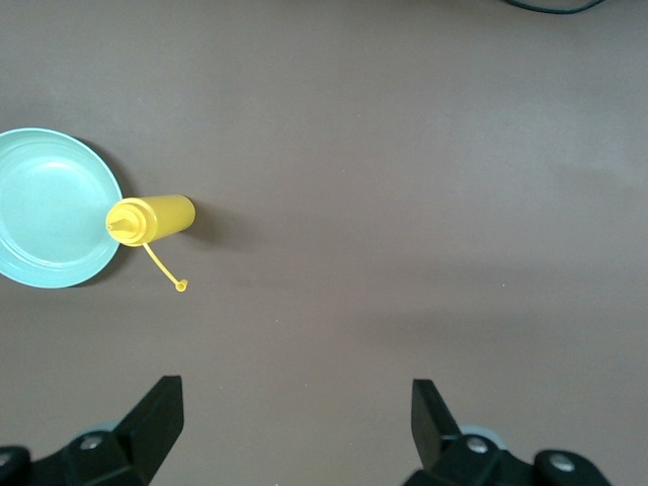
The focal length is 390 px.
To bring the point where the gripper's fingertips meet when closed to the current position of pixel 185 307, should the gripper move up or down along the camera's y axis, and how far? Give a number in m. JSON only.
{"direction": "down", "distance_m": 0.026}

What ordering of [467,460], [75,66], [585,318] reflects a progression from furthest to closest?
[585,318] → [75,66] → [467,460]

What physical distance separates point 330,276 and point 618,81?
18.06 inches

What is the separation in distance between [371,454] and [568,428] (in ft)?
1.007

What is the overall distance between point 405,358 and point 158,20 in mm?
549

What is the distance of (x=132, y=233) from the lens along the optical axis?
0.366 metres

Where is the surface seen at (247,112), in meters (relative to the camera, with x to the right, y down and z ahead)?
(-0.100, -0.168, 0.496)

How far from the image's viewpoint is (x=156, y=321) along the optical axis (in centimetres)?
53.8

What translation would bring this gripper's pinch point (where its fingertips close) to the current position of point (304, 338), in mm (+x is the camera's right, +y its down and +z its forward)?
(-21, 72, 387)

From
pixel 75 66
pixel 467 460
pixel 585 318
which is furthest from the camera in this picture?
pixel 585 318

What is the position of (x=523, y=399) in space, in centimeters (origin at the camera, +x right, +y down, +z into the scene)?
(29.7, 23.3, 58.4)

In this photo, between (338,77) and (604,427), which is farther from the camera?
(604,427)

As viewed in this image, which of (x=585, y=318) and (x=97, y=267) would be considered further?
(x=585, y=318)

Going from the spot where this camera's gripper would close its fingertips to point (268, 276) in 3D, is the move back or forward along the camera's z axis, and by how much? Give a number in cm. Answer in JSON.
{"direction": "forward", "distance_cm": 36.9}

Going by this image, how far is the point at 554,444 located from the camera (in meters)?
0.601

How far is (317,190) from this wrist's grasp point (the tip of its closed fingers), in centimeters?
37.6

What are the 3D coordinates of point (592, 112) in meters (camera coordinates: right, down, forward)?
(0.354, -0.176, 0.516)

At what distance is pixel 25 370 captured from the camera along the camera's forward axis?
542 mm

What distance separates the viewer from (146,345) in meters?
0.543

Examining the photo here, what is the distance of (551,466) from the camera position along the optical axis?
0.093 m

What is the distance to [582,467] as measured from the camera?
9.3cm

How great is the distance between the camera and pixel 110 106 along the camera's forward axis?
0.488m

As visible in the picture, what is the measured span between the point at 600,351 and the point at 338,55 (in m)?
0.565

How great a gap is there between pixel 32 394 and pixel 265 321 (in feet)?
1.138

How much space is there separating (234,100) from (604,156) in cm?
49.9

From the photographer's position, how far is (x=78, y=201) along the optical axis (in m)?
0.499

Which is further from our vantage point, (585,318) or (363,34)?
(585,318)
